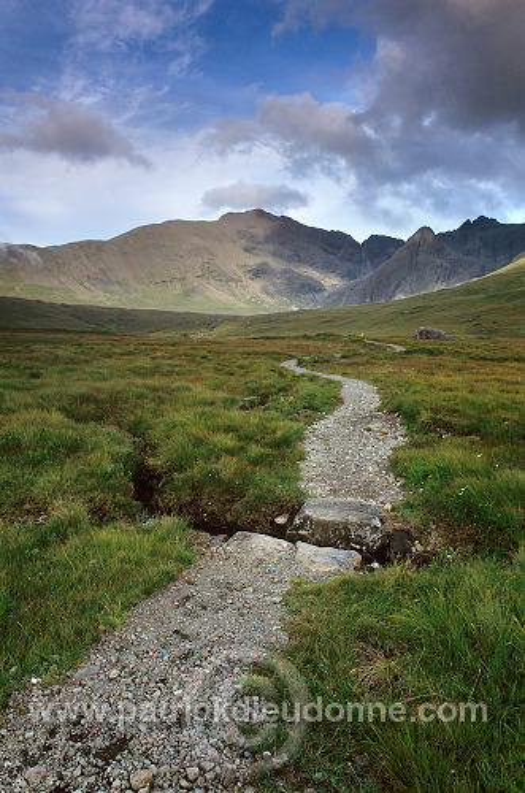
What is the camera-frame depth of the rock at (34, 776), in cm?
349.4
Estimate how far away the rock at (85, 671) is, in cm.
478.1
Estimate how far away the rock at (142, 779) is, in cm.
343.8
